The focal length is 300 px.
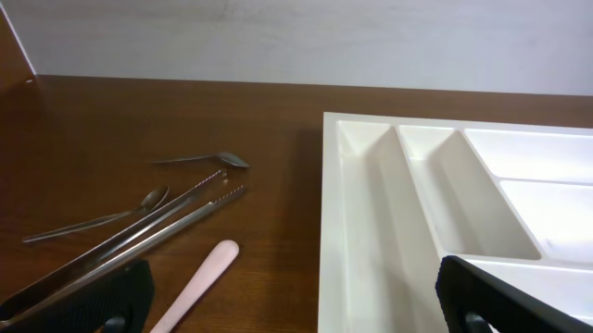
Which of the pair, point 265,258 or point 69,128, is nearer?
point 265,258

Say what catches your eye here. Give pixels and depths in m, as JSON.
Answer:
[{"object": "bare white wall", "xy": [372, 37], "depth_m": 0.548}]

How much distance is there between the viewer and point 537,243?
24.6cm

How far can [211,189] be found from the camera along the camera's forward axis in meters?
0.351

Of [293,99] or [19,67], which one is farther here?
[19,67]

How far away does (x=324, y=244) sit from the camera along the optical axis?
0.233 metres

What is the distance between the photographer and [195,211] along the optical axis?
323 mm

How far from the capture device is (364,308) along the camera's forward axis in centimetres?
24.3

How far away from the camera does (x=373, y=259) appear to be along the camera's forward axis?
0.279m

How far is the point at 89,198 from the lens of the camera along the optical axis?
0.334 metres

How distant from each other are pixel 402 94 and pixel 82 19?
23.92 inches

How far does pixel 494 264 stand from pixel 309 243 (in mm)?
153

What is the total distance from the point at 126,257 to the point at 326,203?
7.51 inches

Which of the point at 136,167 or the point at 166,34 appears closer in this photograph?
the point at 136,167

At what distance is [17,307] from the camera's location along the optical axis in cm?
23.7

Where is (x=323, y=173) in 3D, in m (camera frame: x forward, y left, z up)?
(0.304, -0.026, -0.006)

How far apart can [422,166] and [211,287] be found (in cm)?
29.4

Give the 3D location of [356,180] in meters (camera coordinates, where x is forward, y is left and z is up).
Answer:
(0.367, -0.071, -0.017)
